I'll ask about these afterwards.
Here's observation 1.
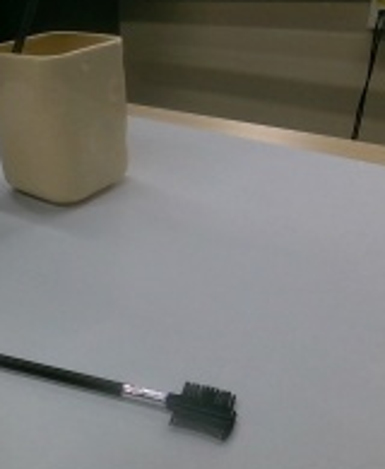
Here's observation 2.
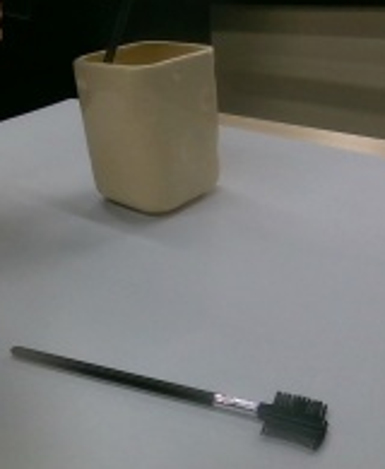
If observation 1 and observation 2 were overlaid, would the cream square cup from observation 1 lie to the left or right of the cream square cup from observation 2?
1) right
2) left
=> 2) left
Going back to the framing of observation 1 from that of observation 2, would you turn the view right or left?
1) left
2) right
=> 2) right
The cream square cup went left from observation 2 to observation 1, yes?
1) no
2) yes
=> 2) yes
